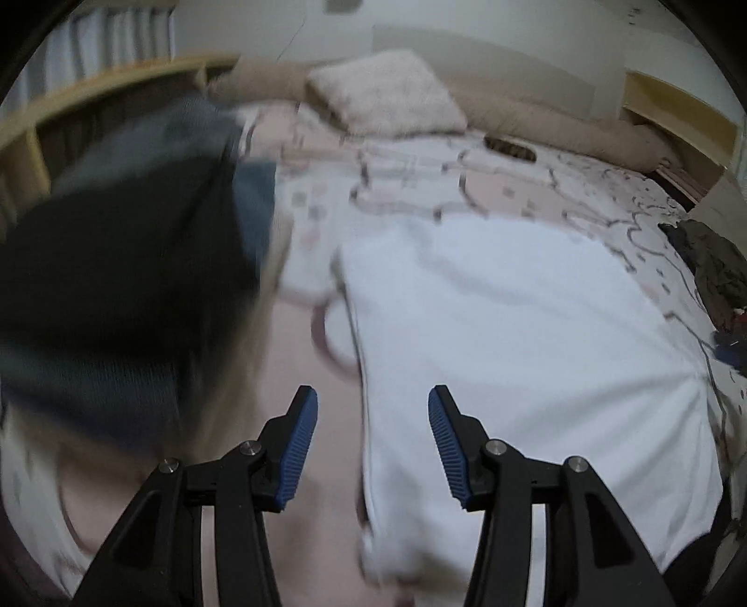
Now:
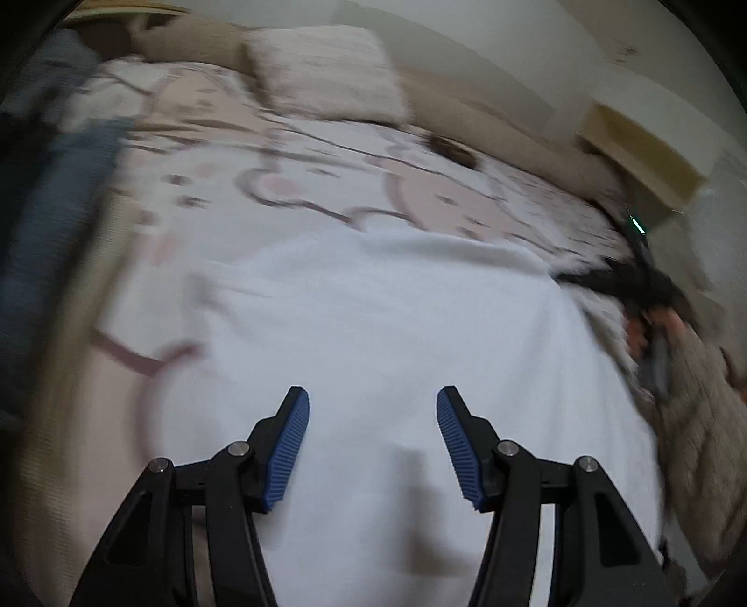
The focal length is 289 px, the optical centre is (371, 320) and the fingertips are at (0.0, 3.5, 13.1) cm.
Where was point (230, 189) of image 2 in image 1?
[341, 200]
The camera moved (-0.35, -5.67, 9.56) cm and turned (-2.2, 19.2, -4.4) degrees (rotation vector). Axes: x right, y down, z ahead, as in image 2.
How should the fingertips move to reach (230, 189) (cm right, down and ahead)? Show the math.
In image 1: (341, 200)
Lens distortion: too large to triangulate
Depth by eye ≈ 25.6 cm
Right of the camera ≈ -14.9 cm
Down from the camera ≈ -13.9 cm
Offset = (right, down, depth) - fingertips = (-14.9, -13.9, 25.6) - (0.0, 3.5, 13.1) = (-14.9, -17.4, 12.5) cm
Between the fingers? no
